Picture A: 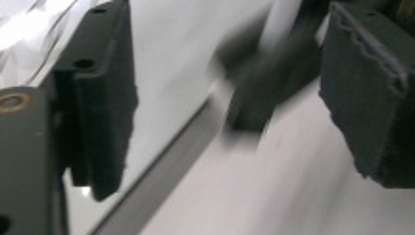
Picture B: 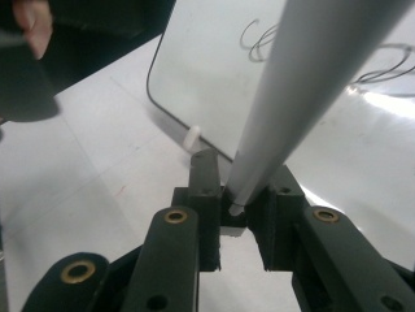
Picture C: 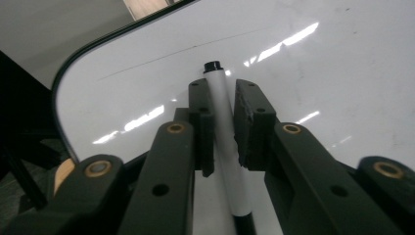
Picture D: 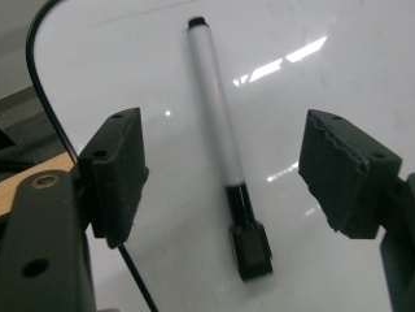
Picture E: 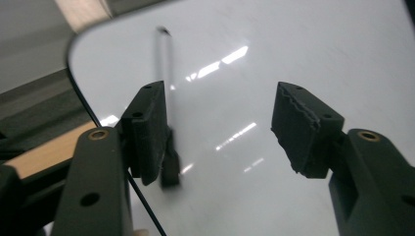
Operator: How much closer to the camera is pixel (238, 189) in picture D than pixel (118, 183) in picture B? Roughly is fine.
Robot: 15 centimeters
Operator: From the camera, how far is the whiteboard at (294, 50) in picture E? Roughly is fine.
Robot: 22 centimeters
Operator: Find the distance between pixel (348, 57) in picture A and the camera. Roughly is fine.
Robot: 10 centimeters
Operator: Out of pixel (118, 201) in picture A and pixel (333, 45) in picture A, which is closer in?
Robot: pixel (333, 45) in picture A
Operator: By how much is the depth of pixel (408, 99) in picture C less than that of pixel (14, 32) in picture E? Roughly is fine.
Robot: 86 centimeters
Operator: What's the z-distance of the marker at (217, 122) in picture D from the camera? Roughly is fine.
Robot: 13 centimeters
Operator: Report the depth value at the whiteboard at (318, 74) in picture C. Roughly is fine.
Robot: 11 centimeters
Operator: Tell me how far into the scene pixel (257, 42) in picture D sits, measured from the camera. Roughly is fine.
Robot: 14 centimeters
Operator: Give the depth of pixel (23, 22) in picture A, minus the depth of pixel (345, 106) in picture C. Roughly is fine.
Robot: 9 centimeters
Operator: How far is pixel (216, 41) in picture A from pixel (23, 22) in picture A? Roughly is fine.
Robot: 12 centimeters
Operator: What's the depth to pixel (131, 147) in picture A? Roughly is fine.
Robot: 22 centimeters
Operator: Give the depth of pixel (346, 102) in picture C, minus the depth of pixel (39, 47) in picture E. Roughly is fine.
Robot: -96 centimeters
